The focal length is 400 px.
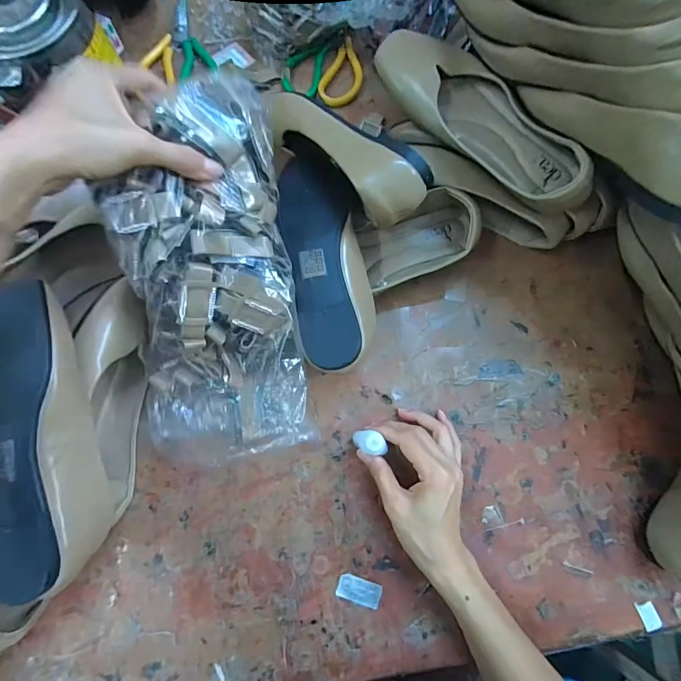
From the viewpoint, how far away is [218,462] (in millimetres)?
390

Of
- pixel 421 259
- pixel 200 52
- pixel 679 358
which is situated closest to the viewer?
pixel 679 358

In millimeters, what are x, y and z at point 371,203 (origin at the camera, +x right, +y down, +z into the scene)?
(27, -122, 352)

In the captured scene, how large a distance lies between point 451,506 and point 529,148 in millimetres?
347

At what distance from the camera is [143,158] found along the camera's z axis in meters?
0.263

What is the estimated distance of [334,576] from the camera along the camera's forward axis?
36.8cm

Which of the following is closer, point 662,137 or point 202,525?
point 662,137

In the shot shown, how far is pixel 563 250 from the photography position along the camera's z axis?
1.459 ft

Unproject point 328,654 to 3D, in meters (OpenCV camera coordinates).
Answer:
(-0.011, 0.279, 0.350)

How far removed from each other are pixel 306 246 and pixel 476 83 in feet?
0.773

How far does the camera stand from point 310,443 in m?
0.396

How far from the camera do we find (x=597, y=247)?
0.447 metres

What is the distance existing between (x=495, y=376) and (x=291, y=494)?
242 mm

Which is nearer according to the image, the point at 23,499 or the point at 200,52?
the point at 23,499

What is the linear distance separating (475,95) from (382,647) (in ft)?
1.739

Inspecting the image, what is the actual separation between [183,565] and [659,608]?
44.1cm

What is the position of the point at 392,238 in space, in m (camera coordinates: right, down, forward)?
(0.058, -0.114, 0.443)

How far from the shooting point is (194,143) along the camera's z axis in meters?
0.286

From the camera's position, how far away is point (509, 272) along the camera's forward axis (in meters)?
0.449

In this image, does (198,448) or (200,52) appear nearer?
(198,448)

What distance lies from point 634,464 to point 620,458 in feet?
0.044

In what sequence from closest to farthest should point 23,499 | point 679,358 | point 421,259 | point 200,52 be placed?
point 23,499, point 679,358, point 421,259, point 200,52

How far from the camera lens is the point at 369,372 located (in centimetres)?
41.6
